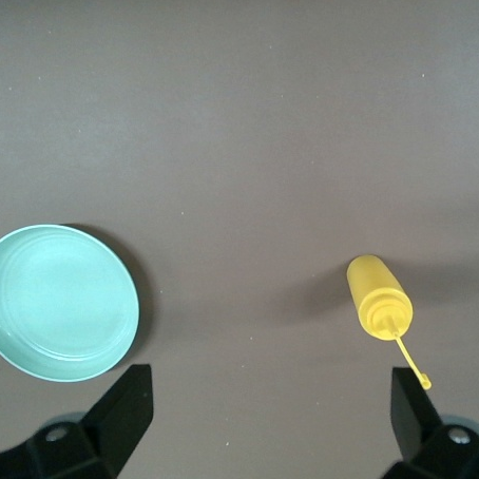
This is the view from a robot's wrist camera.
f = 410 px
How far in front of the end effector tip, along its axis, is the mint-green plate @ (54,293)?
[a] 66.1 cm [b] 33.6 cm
b
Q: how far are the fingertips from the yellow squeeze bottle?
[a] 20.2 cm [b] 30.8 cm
a
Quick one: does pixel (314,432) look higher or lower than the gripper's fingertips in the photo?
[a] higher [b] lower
b
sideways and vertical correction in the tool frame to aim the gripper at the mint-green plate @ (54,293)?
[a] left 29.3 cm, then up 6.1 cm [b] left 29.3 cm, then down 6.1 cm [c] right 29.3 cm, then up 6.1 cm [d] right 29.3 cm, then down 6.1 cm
b
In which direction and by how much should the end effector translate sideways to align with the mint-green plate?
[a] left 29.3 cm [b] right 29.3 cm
a
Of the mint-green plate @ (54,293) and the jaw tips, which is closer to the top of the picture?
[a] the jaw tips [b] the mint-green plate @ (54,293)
b
